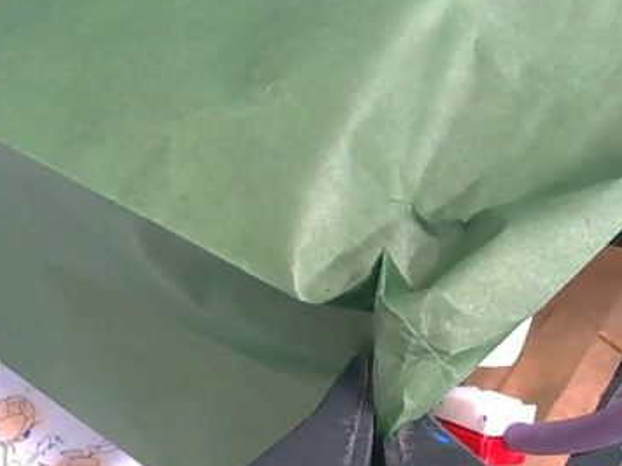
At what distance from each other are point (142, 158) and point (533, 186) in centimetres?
8.0

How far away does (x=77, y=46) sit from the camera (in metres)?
0.164

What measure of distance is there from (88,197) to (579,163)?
0.333 feet

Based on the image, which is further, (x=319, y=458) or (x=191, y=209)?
(x=191, y=209)

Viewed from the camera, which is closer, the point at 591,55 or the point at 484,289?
the point at 484,289

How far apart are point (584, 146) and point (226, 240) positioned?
0.075 meters

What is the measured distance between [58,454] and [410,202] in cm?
23.4

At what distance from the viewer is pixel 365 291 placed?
4.98 inches

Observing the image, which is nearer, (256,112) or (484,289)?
(484,289)

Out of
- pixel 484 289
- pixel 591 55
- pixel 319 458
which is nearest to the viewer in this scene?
pixel 319 458

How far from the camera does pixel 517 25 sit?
0.472 feet

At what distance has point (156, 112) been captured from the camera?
0.488 ft

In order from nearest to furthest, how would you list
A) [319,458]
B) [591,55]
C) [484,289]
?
[319,458] → [484,289] → [591,55]

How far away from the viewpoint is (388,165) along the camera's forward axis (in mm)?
137

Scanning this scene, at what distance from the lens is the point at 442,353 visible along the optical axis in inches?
4.55

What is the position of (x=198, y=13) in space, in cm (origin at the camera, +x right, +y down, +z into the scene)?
(-2.4, -4.8, 16.0)

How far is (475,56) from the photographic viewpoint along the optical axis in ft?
0.469

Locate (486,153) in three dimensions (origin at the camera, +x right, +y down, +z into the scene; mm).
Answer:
(36, -16, 140)

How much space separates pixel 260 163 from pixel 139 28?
1.94 inches

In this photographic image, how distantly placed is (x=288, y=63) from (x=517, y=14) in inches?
1.93

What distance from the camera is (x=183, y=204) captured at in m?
0.137

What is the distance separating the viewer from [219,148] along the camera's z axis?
14.1cm

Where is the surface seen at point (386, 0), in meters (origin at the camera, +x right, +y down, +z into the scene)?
(0.016, -0.048, 0.146)
